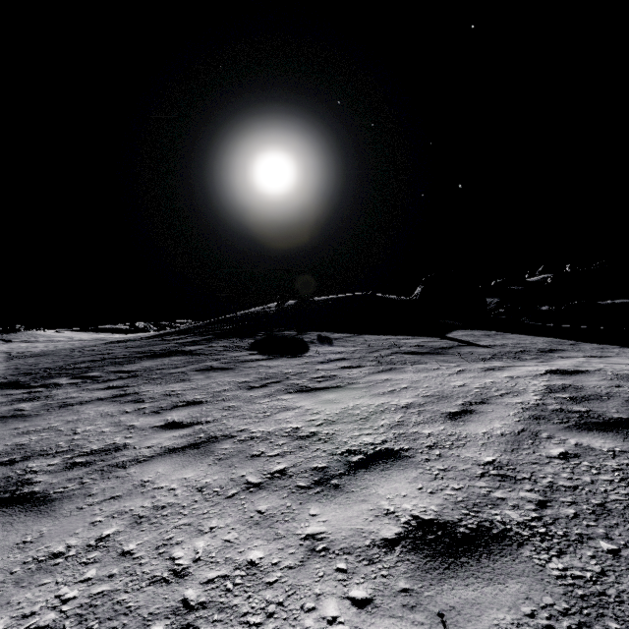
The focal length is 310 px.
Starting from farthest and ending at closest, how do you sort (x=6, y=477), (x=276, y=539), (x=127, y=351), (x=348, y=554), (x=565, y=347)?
(x=127, y=351)
(x=565, y=347)
(x=6, y=477)
(x=276, y=539)
(x=348, y=554)

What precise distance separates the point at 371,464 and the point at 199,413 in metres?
3.47

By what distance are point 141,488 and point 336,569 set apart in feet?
6.89

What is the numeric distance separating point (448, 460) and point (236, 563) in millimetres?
1748

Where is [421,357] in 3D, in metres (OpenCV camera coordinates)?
(2.79, 1.12, 8.23)

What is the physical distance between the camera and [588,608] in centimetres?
133

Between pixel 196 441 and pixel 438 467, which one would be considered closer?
pixel 438 467

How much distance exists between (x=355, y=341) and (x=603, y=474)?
9200 mm

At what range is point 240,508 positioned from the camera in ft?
7.63

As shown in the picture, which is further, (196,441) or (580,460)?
(196,441)

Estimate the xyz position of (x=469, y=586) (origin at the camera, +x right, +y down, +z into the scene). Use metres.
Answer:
(0.73, 1.27, 1.48)

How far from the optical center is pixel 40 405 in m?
6.63

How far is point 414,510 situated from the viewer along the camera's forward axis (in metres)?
2.02

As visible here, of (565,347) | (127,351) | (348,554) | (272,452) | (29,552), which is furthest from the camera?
(127,351)

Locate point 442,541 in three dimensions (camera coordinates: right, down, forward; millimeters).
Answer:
(714, 1261, 1750)

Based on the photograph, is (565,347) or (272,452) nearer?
(272,452)

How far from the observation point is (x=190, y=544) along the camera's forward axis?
2004 millimetres

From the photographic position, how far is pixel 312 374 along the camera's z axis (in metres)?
7.18

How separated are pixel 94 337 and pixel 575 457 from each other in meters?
42.4

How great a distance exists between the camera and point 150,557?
194 centimetres

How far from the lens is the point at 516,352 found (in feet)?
27.1

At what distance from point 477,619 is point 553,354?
27.6ft

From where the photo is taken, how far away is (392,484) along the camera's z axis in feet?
7.73
